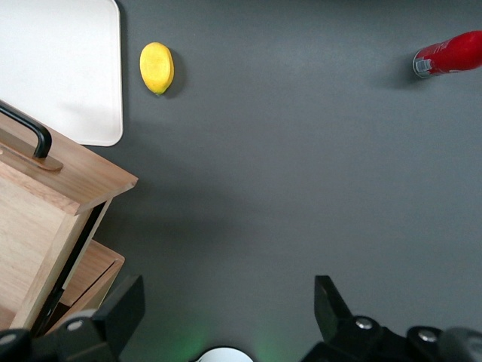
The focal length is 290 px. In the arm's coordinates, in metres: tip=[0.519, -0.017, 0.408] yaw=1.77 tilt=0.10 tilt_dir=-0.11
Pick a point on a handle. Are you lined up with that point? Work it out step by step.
Handle: at (42, 133)
Going straight down, the gripper lands at: (247, 159)
Offset right in the image: about -0.205 m
Offset up in the image: about 0.070 m
Image right, in the arm's axes = (cos(yaw), sin(yaw)) = (cos(1.77), sin(1.77)) = (-0.198, 0.980)
Image up, in the arm's axes = (-sin(yaw), cos(yaw)) = (-0.980, -0.198)
Move = offset right * image right + offset up * image up = -0.205 * (-0.198, 0.980) + 0.070 * (-0.980, -0.198) = (-0.028, -0.215) m
Target = tip + move = (0.519, -0.017) + (-0.028, -0.215) = (0.491, -0.232) m
Distance to move = sqrt((-0.028)^2 + (-0.215)^2) = 0.217 m
Lined up (within 0.02 m)? 0.217 >= 0.02, so no
